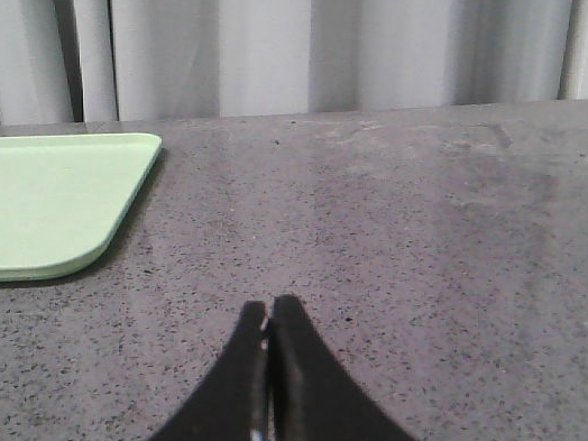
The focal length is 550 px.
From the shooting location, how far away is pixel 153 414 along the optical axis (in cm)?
22.7

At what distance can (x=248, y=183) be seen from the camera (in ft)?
1.489

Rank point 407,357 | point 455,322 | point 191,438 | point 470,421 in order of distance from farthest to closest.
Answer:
point 455,322 > point 407,357 > point 470,421 > point 191,438

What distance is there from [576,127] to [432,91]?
0.167 metres

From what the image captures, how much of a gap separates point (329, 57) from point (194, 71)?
160 millimetres

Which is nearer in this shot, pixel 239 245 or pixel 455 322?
pixel 455 322

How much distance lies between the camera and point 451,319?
281 millimetres

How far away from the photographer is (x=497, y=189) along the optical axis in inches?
16.86

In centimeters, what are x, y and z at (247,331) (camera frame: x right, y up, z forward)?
(-0.8, -1.9, 9.8)

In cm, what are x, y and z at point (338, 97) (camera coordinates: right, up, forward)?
(5.4, 15.1, 67.0)

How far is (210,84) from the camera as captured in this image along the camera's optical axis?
65.2cm

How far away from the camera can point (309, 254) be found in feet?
1.128

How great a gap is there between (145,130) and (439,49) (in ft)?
1.158

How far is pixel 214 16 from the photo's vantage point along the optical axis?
613 mm

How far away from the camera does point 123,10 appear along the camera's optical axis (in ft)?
1.964

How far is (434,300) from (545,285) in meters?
0.063

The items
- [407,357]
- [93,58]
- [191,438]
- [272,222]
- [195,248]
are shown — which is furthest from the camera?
[93,58]

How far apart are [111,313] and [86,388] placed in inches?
2.18

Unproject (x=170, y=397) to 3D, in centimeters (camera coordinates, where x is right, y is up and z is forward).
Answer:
(-5.2, -7.4, 23.6)

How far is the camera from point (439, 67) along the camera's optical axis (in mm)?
657

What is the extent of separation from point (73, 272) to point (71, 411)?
111mm

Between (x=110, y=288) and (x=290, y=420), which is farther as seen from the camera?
(x=110, y=288)
